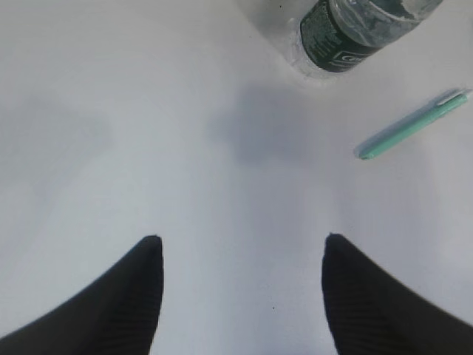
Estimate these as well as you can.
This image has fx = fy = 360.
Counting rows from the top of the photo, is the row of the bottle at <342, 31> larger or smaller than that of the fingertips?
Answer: smaller
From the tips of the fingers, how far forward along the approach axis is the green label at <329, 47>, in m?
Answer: approx. 0.178 m
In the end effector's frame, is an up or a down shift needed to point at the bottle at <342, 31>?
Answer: up
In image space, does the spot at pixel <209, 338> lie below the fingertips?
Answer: yes
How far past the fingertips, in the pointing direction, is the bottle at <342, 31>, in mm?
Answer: approx. 160 mm
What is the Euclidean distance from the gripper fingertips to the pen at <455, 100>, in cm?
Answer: approx. 31.1 cm
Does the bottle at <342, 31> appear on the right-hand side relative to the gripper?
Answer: yes
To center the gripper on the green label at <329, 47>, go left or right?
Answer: right
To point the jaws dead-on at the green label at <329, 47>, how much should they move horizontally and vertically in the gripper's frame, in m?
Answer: 0.064 m right; 0.057 m up
